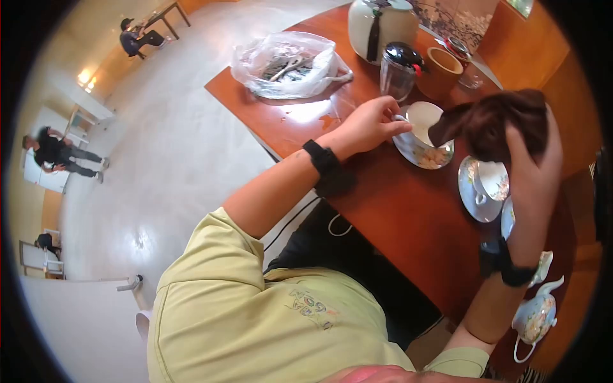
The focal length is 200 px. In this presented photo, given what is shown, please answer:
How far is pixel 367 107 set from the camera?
0.919 feet

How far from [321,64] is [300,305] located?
0.454 metres

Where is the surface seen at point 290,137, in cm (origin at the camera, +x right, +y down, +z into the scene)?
(-3.7, -12.0, 38.9)

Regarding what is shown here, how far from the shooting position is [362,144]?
29.1cm

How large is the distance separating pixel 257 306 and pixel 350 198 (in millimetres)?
233

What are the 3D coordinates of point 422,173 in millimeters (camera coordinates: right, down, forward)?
(217, -43, 326)

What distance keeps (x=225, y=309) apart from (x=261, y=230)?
0.193 meters

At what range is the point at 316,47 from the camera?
390 mm

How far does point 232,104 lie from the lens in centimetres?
44.1

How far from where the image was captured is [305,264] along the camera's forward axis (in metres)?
0.471

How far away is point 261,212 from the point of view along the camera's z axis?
0.316 m

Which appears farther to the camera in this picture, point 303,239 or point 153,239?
point 153,239

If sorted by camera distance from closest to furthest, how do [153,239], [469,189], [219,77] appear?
[469,189], [219,77], [153,239]

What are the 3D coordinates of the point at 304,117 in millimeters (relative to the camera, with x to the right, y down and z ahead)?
(-9, -169, 396)

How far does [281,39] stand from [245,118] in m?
0.237

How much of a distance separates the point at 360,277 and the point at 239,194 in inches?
13.12

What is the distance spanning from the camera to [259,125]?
0.409m

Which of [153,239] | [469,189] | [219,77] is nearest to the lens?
[469,189]

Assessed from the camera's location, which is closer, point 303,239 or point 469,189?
point 469,189

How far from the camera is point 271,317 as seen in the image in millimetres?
184

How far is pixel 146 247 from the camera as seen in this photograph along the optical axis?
1128mm

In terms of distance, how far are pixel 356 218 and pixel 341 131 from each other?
0.494ft

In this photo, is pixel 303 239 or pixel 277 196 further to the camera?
pixel 303 239
